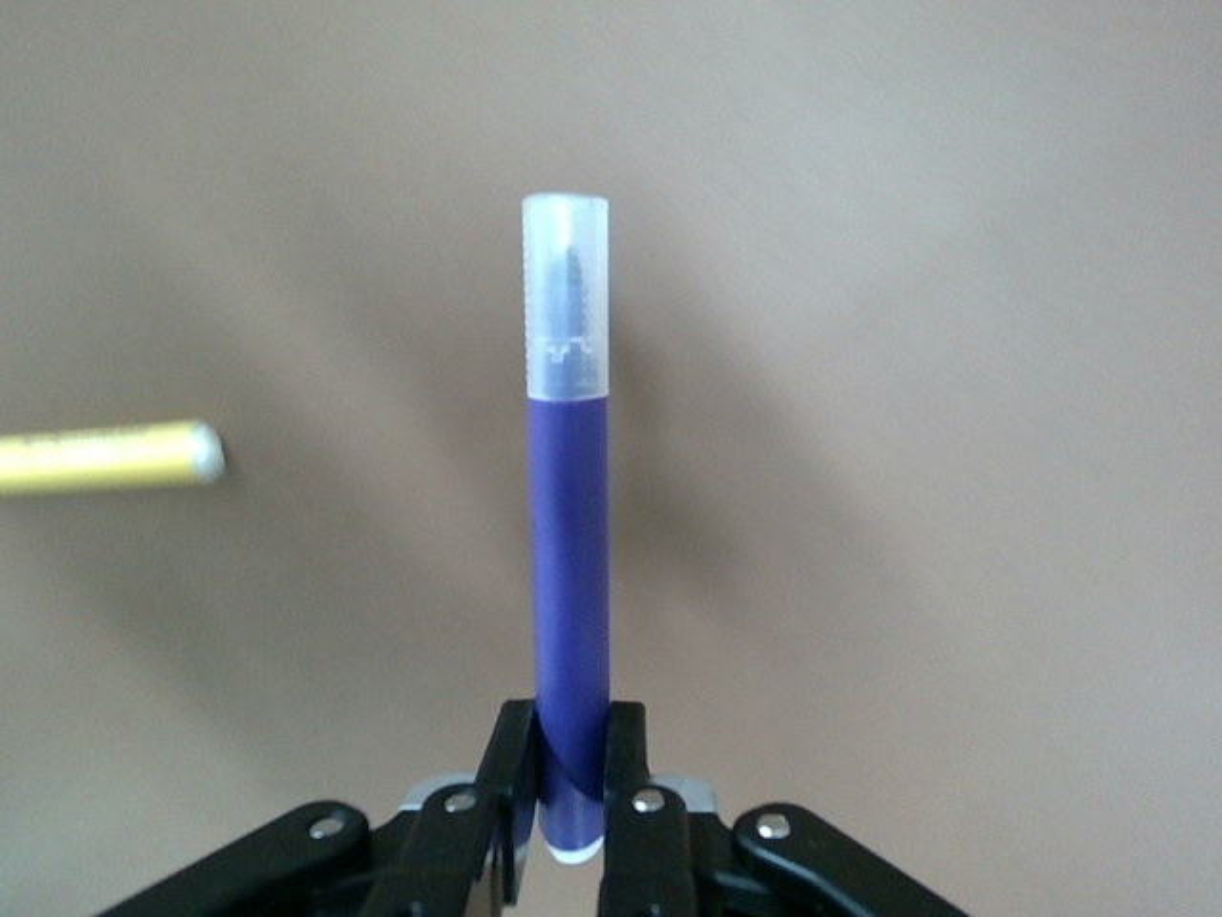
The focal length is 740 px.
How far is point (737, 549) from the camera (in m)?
0.265
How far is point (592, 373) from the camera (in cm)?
13.7
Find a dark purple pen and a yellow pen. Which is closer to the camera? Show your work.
Dark purple pen: at (568, 516), depth ≈ 14.0 cm
Yellow pen: at (105, 461), depth ≈ 27.8 cm
Comparison: 14.0 < 27.8
Closer to the camera: dark purple pen
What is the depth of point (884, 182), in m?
0.228
